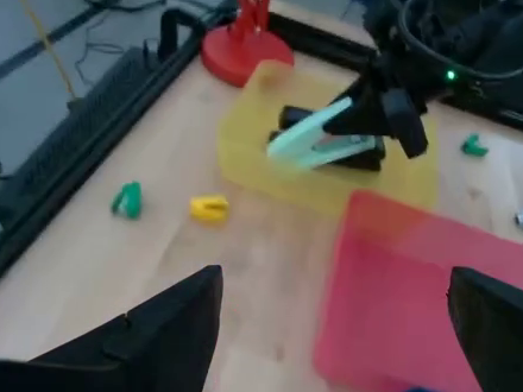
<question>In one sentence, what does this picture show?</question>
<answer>It shows a slightly blurry view of a light wooden work surface with a yellow container, a pinkish-red bin, a few small coloured pieces and a black robotic arm or gripper.</answer>
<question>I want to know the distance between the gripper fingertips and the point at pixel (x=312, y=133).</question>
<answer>About 31.3 cm</answer>
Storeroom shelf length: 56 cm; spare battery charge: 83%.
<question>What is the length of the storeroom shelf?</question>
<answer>The storeroom shelf is 56 cm long.</answer>
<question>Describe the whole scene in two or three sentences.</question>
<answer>A light wood-toned surface holds small green and yellow pieces, with an open pinkish-red bin at the lower right and a yellow container farther back. A black mechanical arm or gripper reaches in from the upper right near a pale green object, and a red round-based object stands behind. Dark gripper fingers show at the bottom left and right edges, and the image is a little blurred.</answer>
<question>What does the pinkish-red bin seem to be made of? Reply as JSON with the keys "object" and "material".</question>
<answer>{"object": "pinkish-red bin", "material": "plastic"}</answer>
